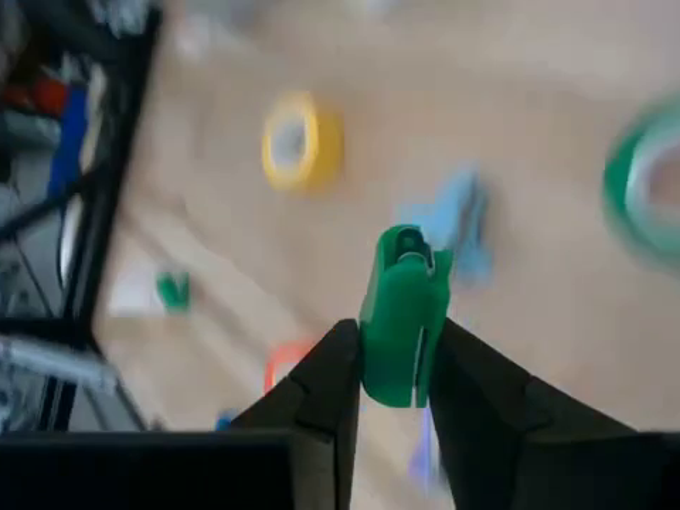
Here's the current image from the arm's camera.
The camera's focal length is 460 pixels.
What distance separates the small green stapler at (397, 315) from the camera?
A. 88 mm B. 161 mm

A

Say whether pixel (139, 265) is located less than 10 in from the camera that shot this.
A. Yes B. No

B

